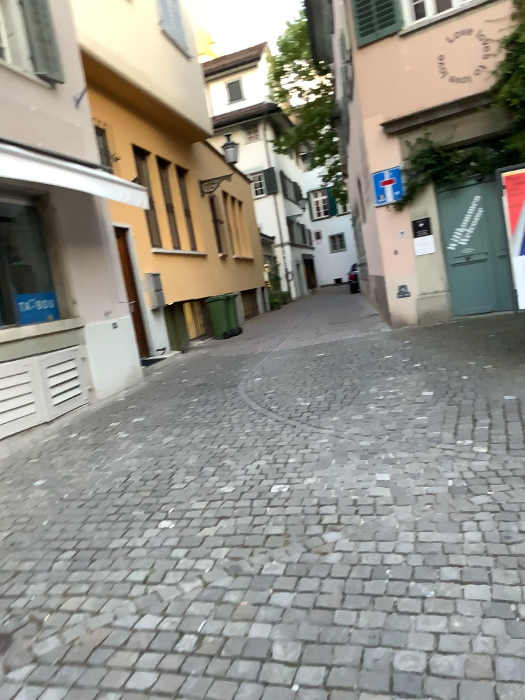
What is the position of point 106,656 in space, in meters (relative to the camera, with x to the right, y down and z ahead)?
(-0.59, 1.20, 2.20)

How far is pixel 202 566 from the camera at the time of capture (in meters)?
2.80

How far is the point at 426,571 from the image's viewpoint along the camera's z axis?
2.50 m

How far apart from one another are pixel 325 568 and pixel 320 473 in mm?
1199

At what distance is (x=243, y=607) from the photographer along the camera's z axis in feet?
7.91

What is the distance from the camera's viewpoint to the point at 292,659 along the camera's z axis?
2057 millimetres

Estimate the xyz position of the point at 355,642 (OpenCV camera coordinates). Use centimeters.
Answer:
(34, 109, 210)

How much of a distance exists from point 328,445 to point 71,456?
7.04 feet

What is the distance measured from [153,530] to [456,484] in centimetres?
175

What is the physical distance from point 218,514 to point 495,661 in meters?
1.77

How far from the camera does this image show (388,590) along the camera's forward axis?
240 centimetres

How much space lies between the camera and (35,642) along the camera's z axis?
2377mm

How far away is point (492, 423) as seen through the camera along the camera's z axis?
428 centimetres

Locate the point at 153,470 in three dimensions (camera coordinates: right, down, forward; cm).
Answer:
(-80, 94, 427)

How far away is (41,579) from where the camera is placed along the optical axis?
113 inches

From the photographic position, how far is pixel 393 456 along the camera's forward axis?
12.9 feet
